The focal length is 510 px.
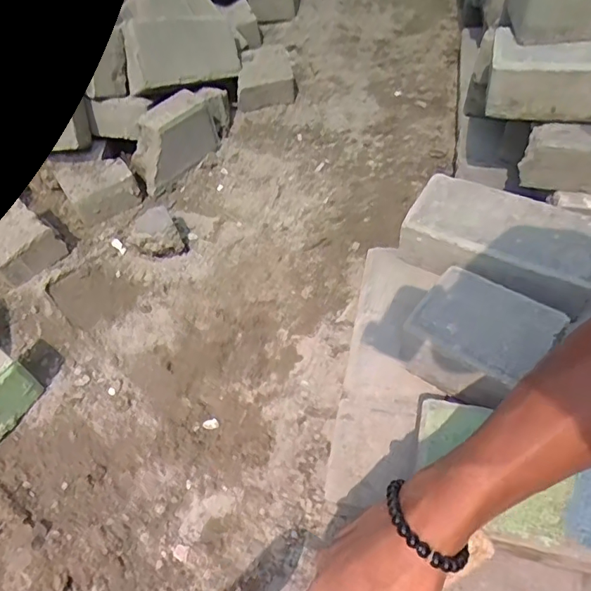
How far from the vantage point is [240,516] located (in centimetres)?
52.0

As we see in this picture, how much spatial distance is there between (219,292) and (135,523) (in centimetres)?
30.2

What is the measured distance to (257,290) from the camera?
69.3 cm

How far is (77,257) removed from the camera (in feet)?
2.505

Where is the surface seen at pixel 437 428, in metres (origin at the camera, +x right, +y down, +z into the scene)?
(0.120, 0.111, 0.424)

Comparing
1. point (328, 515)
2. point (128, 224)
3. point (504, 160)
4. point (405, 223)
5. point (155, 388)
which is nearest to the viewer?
point (328, 515)

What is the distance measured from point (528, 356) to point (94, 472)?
47.5 centimetres

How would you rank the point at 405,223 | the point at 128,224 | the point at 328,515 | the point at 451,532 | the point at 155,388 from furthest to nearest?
the point at 128,224 → the point at 155,388 → the point at 405,223 → the point at 328,515 → the point at 451,532

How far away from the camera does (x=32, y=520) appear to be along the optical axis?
0.545 m

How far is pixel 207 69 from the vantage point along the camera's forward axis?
35.18 inches

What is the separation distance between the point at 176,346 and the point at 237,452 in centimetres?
17.3

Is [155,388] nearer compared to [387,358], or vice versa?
[387,358]

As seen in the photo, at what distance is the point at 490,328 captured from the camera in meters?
0.474

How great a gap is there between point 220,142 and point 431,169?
0.356 meters

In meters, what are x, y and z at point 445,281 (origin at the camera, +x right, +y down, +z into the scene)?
(0.153, -0.015, 0.514)

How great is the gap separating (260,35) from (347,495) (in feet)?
3.118

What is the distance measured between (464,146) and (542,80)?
0.593 feet

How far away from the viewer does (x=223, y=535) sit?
51.2cm

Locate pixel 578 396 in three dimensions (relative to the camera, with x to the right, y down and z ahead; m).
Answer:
(0.163, 0.058, 0.291)

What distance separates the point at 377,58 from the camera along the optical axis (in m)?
0.989

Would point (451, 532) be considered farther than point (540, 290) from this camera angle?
No

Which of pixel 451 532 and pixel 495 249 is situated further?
pixel 495 249

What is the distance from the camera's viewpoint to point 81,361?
25.95 inches
